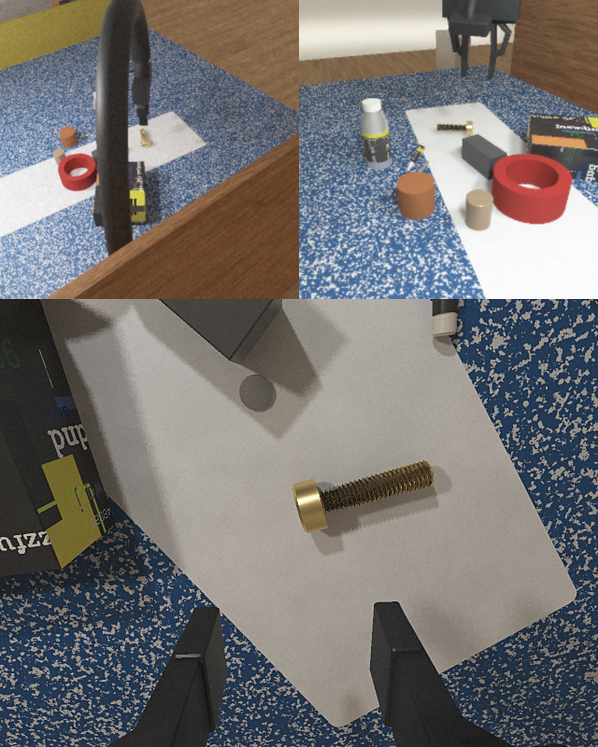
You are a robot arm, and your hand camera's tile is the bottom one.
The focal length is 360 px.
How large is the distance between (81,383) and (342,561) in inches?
7.39

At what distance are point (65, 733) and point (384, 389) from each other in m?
0.35

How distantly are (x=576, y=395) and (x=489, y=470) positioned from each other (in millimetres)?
62

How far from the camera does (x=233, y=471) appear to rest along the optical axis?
0.22 meters

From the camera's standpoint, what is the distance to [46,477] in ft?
0.57

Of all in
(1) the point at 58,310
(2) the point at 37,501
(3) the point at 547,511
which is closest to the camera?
(2) the point at 37,501

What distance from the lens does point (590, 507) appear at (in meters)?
0.24

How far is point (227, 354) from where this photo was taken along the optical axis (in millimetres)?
159

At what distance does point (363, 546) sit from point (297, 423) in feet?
0.30

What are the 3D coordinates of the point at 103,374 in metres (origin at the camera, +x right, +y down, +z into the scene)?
(-0.107, -0.082, 0.199)

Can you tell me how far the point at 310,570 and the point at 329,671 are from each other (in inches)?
3.53

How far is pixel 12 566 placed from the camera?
172 mm

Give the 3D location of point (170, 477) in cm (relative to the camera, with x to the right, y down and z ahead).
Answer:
(-7.8, -2.8, 22.1)

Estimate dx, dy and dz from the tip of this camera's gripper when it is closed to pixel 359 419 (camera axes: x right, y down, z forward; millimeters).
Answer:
(36, -97, 101)

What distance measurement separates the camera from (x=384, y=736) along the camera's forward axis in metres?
0.31

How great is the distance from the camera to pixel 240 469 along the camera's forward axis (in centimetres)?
22.1

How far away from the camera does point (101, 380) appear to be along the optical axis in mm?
200

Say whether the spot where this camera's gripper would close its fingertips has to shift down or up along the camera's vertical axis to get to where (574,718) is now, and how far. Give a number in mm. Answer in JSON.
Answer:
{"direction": "down", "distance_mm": 130}

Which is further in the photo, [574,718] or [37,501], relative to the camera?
[574,718]

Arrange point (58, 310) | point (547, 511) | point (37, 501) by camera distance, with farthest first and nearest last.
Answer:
1. point (547, 511)
2. point (58, 310)
3. point (37, 501)

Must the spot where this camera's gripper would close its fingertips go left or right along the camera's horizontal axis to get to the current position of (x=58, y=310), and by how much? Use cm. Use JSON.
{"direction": "left", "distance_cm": 12.4}

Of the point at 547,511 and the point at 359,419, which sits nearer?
the point at 359,419

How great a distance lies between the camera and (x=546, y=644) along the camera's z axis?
0.28 meters

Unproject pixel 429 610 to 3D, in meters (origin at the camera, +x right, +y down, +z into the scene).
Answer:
(0.095, 0.063, 0.264)

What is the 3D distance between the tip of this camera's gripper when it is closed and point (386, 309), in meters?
0.18

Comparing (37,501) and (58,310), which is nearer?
(37,501)

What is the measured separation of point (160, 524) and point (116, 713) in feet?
0.56
